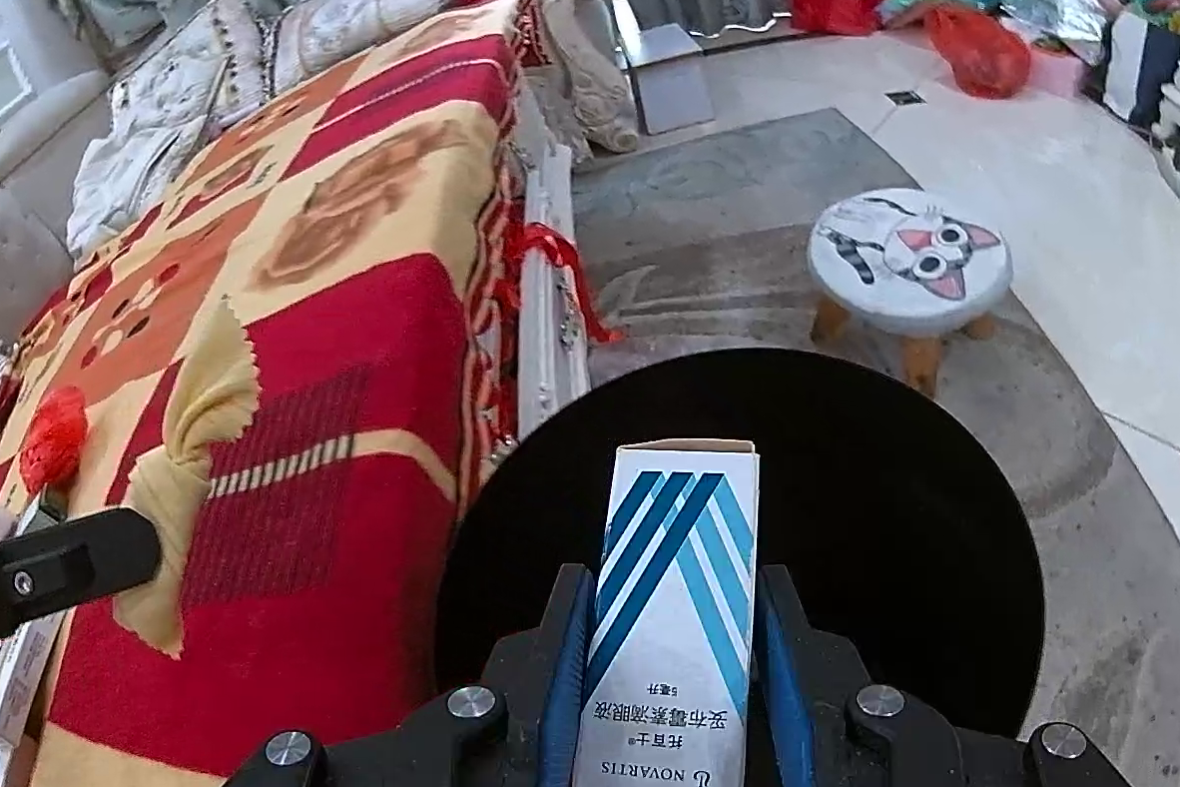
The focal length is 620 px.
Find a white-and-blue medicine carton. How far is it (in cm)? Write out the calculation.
Position in the image: (672, 618)
Edge pixels: (596, 630), (751, 640)
Size in the image = √((751 - 596)² + (640 - 630)²) = 155 px
Physical size ≈ 2.7 cm
Depth = focal length · physical size / size in the image = 620 · 2.7 / 155 = 10.8 cm
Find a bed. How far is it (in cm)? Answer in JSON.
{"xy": [306, 318], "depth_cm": 31.4}
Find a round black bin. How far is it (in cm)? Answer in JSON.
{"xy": [856, 477], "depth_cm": 23.4}
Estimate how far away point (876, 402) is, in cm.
22.2
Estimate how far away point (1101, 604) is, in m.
0.554
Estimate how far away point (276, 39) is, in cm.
134.3
